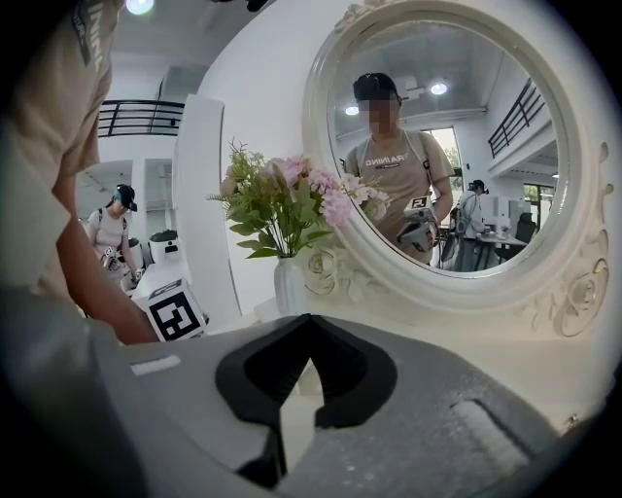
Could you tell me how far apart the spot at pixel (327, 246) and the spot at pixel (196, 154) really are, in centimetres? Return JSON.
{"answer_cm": 89.9}
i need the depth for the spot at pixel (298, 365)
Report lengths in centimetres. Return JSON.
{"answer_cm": 8.7}
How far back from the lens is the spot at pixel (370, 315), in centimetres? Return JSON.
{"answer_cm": 25.7}
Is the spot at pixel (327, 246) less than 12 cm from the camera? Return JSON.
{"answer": false}
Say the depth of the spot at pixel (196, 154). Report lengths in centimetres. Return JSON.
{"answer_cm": 61.8}
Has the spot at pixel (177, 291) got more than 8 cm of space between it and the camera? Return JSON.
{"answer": true}
